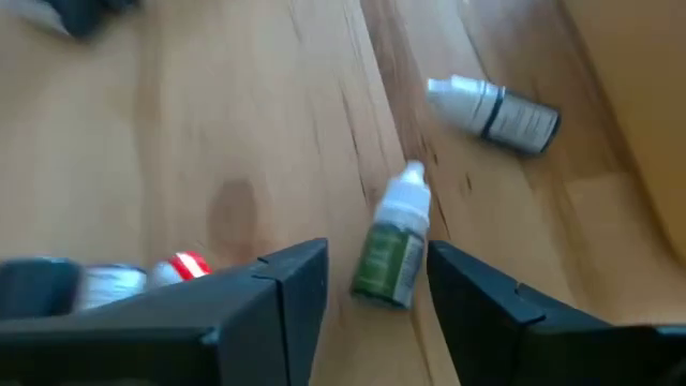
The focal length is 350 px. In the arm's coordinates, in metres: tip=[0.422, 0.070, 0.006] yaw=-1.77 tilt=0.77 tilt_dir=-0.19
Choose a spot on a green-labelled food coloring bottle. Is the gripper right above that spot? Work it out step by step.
Green-labelled food coloring bottle: pixel (393, 252)
Spot straight below the gripper: (383, 254)
Error right in the image ≈ 0.003 m
Error up in the image ≈ -0.001 m
Image right, in the arm's axes = (cos(yaw), sin(yaw)) = (cos(-1.77), sin(-1.77)) = (-0.198, -0.980)
Image up, in the arm's axes = (-sin(yaw), cos(yaw)) = (0.980, -0.198)
Move = error right × image right + error up × image up = 0.003 × (-0.198, -0.980) + (-0.001) × (0.980, -0.198) = (-0.002, -0.003) m
Target = tip + move = (0.422, 0.070) + (-0.002, -0.003) = (0.420, 0.067) m
Length of the move = √((-0.002)² + (-0.003)²) = 0.004 m
Lined up (within 0.02 m)? 0.004 < 0.02, so yes
